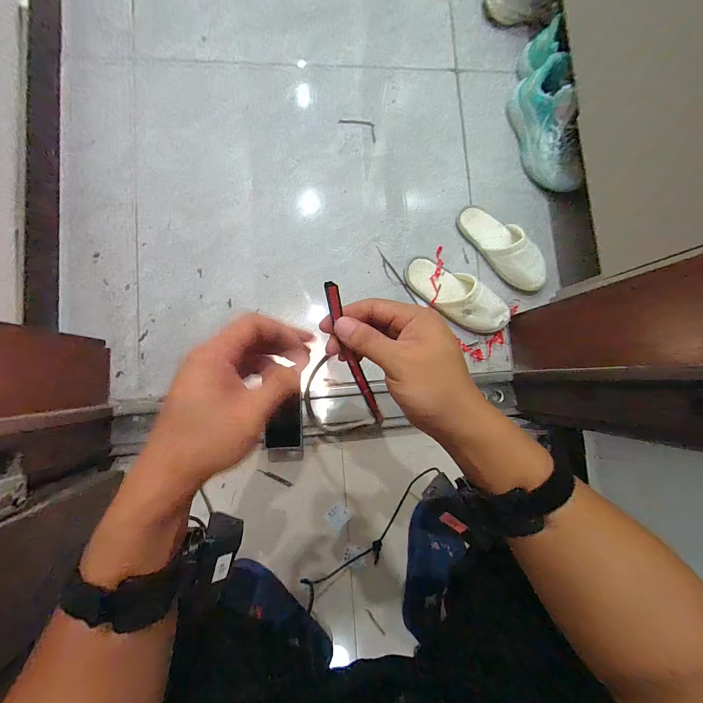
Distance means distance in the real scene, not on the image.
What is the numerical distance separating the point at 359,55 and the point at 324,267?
0.593 m

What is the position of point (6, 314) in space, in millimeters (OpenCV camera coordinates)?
(-649, -69, 580)

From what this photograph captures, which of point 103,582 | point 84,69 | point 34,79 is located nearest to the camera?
point 103,582

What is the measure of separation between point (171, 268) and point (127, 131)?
35.0cm

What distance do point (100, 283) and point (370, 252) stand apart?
628mm

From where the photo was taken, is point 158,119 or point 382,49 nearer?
point 158,119

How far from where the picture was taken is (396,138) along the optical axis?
0.791 meters

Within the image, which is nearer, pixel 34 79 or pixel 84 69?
pixel 34 79

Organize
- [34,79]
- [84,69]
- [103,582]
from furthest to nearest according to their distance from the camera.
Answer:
1. [84,69]
2. [34,79]
3. [103,582]

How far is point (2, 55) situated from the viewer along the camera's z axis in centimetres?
60.9

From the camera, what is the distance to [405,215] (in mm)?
778

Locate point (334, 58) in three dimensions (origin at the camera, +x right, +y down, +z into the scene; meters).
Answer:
(-0.044, -0.756, 0.804)

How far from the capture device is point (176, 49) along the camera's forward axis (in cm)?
76.0

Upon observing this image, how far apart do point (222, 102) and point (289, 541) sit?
1.058m

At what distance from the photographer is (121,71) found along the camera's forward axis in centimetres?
74.3

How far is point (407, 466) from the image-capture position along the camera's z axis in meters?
0.755

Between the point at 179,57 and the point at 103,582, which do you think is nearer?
the point at 103,582

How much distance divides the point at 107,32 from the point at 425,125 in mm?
799

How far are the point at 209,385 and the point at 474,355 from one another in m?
0.692

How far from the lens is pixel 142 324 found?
698mm

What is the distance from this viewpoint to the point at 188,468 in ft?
0.672

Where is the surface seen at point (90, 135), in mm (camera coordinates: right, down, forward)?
(-613, -505, 726)

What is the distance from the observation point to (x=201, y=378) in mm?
216
